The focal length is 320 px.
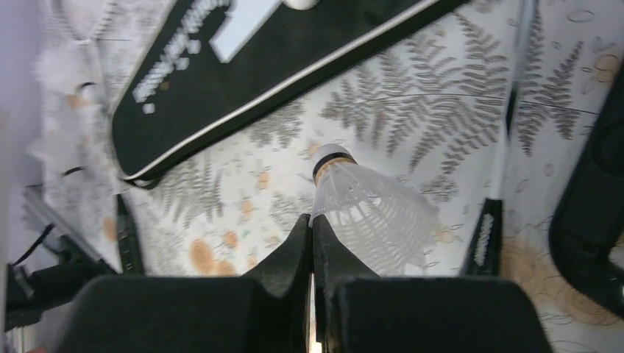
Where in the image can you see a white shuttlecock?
(369, 213)

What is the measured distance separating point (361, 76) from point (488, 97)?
3.29 inches

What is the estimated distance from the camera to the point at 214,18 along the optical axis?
0.270m

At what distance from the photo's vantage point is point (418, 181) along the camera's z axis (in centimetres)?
21.1

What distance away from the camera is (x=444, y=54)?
194 mm

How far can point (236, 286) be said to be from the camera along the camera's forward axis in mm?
33

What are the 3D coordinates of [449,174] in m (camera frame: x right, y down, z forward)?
(0.085, -0.003, 0.200)

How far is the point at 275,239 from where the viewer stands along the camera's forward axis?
0.286 metres

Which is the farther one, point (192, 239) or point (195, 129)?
point (192, 239)

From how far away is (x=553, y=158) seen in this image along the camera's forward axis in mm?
170

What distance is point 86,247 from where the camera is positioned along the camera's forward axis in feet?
1.697

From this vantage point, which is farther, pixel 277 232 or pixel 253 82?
pixel 277 232

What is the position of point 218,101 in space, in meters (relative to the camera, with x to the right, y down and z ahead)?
(-0.084, -0.069, 0.277)

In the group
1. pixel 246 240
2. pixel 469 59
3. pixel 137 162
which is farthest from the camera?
pixel 137 162

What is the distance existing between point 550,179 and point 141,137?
37.0 cm

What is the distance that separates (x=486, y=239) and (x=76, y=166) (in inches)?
22.08

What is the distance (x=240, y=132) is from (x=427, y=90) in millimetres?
171

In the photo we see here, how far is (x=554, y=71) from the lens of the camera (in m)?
0.166
